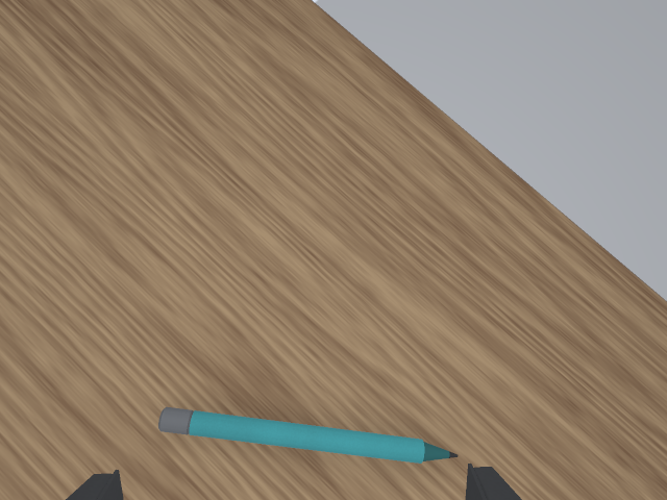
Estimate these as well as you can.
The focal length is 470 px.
Input: In this image, which is closer: the point at <644, 50> or the pen @ <299, 435>? Reply in plain English.
Output: Between the point at <644, 50> and the pen @ <299, 435>, the one more in the foreground is the pen @ <299, 435>.
Input: The point at <561, 391> and the point at <503, 44>: how much farther off is the second one? Reply in plain English.
Output: The range offset of the point at <503, 44> beyond the point at <561, 391> is 116.3 centimeters.
Input: How far away does the point at <8, 107> sit from the point where this was shot? Reply in plain English.
Output: From where the picture was taken, the point at <8, 107> is about 24.5 centimeters away.
Input: Find the depth of the point at <415, 278>. Reply in plain English.
Output: The point at <415, 278> has a depth from the camera of 24.4 centimeters.
Input: Which is farther away in this picture, the point at <592, 189> or the point at <279, 110>? Reply in plain English.
Output: Of the point at <592, 189> and the point at <279, 110>, the more remote from the camera is the point at <592, 189>.
Input: What is the direct line distance between the pen @ <299, 435> and the point at <503, 44>? Reply in plain English.
Output: In the real scene, the pen @ <299, 435> and the point at <503, 44> are separated by 147.9 centimeters, point to point.
Input: How long would a straight line from the point at <592, 189> to the point at <8, 107> be? Reply in plain English.
Output: The straight-line distance between the point at <592, 189> and the point at <8, 107> is 139.3 centimeters.
